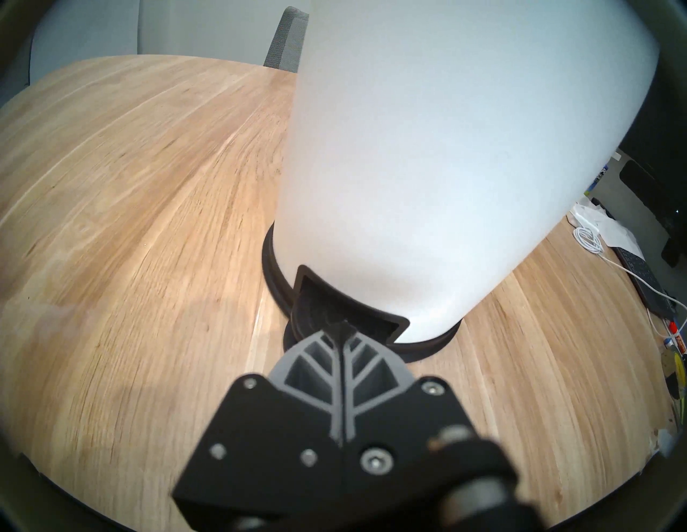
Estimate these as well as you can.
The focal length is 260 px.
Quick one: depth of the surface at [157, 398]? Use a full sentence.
The surface at [157, 398] appears at a camera distance of 5 inches.

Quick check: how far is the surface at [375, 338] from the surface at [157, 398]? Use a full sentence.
A string stretched from the surface at [375, 338] to the surface at [157, 398] would measure 5 inches.

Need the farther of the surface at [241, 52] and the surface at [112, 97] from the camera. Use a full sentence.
Checking the surface at [241, 52] against the surface at [112, 97], the farther from the camera turns out to be the surface at [241, 52].

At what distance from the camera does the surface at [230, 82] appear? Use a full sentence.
Relative to the camera, the surface at [230, 82] sits at a depth of 19 inches.

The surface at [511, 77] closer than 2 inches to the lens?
no

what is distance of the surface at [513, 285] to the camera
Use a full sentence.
The distance between the camera and the surface at [513, 285] comes out to 11 inches.

